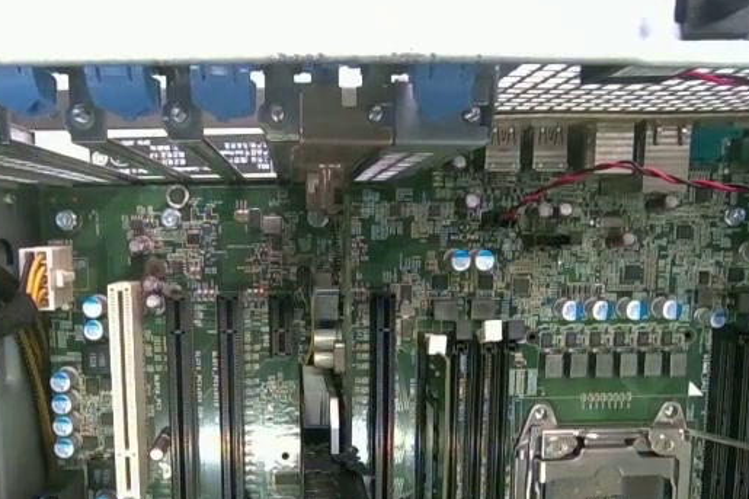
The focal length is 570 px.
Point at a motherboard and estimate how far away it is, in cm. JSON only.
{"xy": [503, 332], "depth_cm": 22.1}
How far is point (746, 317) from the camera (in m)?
0.231
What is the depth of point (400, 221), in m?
0.230
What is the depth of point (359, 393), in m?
0.236
